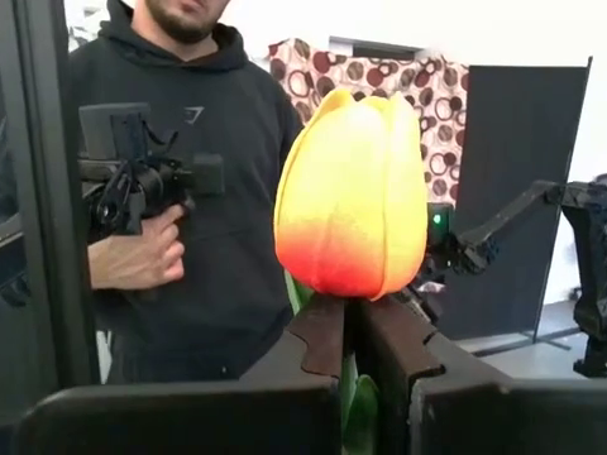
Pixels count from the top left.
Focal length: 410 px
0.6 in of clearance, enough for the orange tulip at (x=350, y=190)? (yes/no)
no
